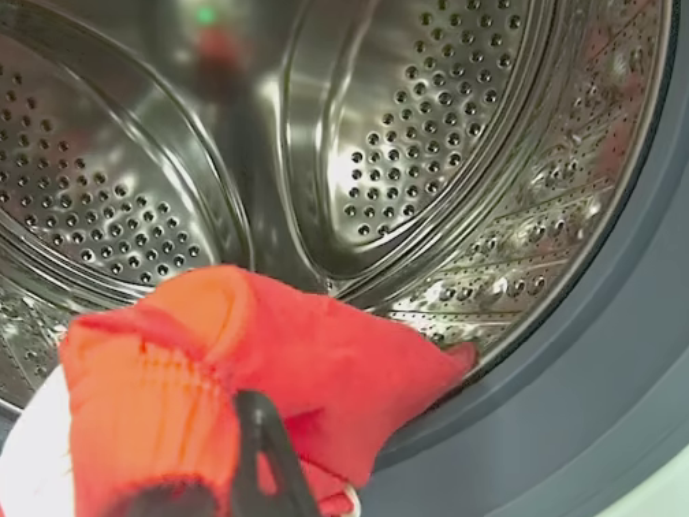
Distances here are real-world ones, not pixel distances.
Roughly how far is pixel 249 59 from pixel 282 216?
127mm

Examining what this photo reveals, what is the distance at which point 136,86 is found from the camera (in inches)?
19.04

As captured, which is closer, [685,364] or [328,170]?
[685,364]

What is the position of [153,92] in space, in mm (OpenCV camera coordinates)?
(-141, -123, 486)

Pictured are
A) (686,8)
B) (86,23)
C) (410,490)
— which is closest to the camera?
(686,8)

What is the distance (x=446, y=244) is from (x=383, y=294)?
2.59 inches

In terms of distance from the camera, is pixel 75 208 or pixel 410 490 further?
pixel 75 208

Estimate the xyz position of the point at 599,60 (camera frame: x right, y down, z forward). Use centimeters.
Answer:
(16.0, -12.5, 45.9)

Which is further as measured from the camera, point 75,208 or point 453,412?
point 75,208

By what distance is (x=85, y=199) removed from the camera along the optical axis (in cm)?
51.8

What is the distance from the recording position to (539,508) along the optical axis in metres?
0.21

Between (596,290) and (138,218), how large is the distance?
0.39 meters

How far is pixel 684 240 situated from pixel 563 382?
0.199ft

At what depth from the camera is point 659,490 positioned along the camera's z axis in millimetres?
224

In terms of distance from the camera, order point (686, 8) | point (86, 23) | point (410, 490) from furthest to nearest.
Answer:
point (86, 23) → point (410, 490) → point (686, 8)

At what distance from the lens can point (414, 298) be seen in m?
0.54

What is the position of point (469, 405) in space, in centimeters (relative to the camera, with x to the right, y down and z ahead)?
(4.7, 5.6, 26.2)

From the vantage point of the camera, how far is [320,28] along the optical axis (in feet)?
1.54

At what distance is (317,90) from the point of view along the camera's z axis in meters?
0.49

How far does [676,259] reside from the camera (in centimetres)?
21.1

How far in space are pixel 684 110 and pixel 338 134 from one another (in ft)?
1.08

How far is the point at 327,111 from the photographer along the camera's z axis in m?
0.50

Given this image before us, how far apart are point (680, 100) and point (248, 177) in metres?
0.36
